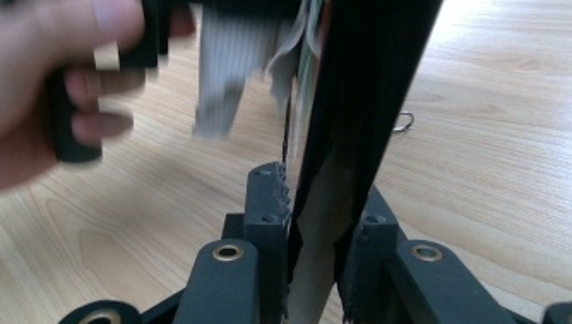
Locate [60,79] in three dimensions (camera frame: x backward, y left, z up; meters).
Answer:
(-0.169, 0.104, 0.038)

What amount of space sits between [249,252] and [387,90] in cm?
4.0

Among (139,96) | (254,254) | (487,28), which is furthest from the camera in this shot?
(139,96)

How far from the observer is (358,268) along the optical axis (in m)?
0.077

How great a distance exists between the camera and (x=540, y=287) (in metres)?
0.159

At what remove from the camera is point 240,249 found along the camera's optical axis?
72mm

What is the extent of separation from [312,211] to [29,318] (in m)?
0.215

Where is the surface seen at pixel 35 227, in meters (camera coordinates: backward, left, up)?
(-0.260, 0.182, -0.047)

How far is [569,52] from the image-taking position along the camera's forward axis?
27.7cm

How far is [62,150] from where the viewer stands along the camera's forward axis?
191mm

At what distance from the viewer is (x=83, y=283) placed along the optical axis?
0.697 ft

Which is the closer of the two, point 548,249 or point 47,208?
point 548,249

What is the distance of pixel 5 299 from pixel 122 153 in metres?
0.133

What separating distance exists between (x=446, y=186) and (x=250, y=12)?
139mm

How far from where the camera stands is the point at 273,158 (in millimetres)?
260

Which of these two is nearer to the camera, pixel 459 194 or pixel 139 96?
pixel 459 194

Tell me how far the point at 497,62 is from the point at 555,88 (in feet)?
0.158

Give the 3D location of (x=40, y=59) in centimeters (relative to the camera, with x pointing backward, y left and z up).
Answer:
(-14.5, 9.8, 4.1)

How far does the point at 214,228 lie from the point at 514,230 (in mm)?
159

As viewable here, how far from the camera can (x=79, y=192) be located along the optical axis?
0.279 metres

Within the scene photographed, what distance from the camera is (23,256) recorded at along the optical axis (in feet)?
0.787

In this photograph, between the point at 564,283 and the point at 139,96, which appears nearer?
the point at 564,283

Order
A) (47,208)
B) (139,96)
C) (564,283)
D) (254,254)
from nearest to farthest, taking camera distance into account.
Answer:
(254,254)
(564,283)
(47,208)
(139,96)
